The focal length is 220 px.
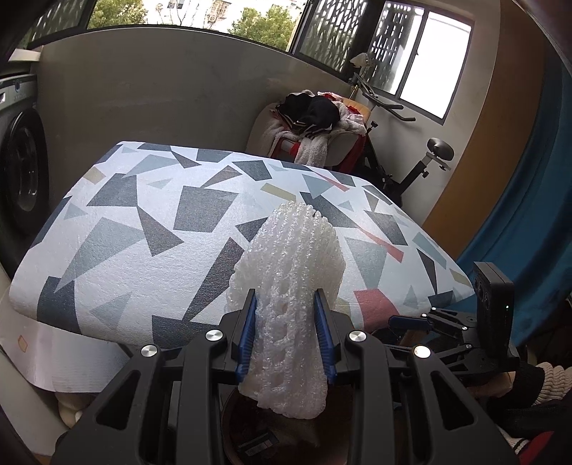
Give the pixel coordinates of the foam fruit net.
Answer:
(289, 286)

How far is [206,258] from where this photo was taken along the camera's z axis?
29.2cm

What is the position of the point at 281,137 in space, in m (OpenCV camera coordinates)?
(-0.014, -0.586, 1.194)

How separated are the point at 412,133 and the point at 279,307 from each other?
6.010 ft

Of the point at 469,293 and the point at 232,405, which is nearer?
the point at 232,405

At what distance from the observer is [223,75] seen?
96.1 centimetres

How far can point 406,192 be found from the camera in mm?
1520

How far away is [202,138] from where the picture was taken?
3.852 ft

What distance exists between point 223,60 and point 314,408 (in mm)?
1376

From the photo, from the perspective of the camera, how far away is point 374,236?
18.77 inches

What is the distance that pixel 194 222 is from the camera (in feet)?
1.124

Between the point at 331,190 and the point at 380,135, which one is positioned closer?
the point at 331,190

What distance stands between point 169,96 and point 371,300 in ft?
4.058

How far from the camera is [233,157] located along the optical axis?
24.23 inches

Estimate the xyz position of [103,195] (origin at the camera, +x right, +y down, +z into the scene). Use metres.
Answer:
(-0.350, -0.081, 0.312)

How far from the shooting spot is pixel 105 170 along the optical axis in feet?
1.225

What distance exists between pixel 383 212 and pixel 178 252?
0.562m

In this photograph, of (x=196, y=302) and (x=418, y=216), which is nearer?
(x=196, y=302)
